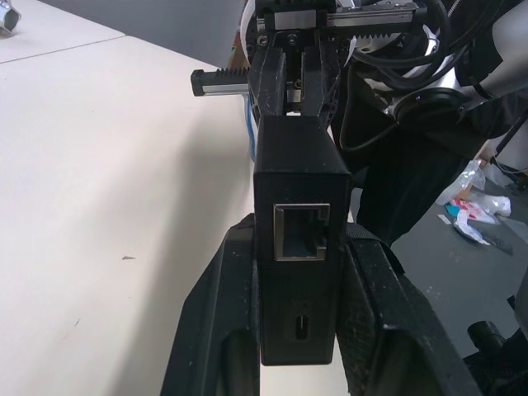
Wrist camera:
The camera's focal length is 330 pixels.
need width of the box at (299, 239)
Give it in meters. Close to 0.02 m.
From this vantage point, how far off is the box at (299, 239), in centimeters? I'd estimate 7 cm.
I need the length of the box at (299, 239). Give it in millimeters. Probably 67 mm.
